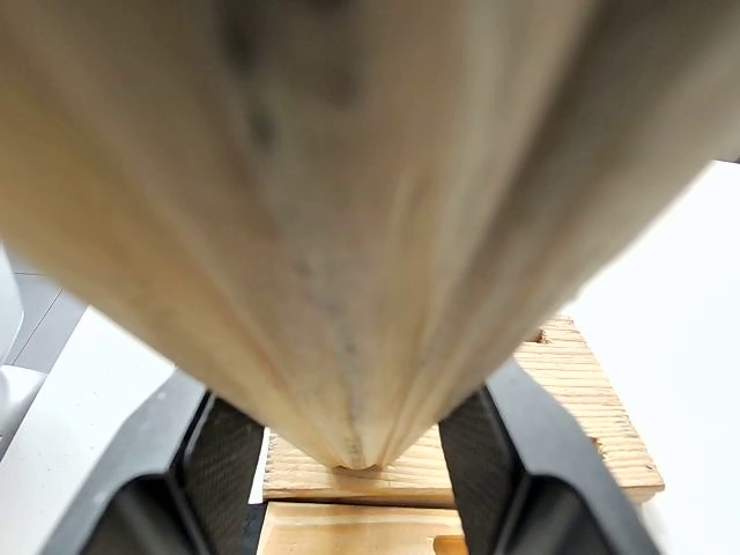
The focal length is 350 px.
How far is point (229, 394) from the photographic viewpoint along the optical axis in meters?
0.07

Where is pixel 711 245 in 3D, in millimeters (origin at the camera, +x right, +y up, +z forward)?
(389, 58, 390)

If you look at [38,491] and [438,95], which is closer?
[438,95]

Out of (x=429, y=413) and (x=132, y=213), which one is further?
(x=429, y=413)

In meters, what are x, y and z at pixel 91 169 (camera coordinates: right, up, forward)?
(-0.029, 0.014, 0.038)

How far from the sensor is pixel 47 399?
209mm

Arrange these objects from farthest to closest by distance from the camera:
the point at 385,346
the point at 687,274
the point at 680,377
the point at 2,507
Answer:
the point at 687,274, the point at 680,377, the point at 2,507, the point at 385,346

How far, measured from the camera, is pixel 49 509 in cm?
17.3

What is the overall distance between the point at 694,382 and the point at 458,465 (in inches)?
11.62

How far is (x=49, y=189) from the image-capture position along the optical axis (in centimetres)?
3.9

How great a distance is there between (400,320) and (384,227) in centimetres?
1.6

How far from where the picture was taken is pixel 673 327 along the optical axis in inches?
11.73

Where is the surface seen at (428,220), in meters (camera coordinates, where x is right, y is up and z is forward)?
(0.008, 0.010, 0.043)

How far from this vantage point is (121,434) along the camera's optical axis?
61mm

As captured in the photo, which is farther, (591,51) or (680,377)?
(680,377)

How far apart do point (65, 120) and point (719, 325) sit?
0.44 meters

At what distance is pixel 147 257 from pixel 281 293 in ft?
0.06

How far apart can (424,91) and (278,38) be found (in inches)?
0.57

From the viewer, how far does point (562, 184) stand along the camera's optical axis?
1.63 inches

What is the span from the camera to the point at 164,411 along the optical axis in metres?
0.06

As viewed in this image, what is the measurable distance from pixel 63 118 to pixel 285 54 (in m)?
0.02

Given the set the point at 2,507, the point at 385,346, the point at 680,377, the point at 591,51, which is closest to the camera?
the point at 591,51

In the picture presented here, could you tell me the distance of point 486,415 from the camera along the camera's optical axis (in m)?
0.06
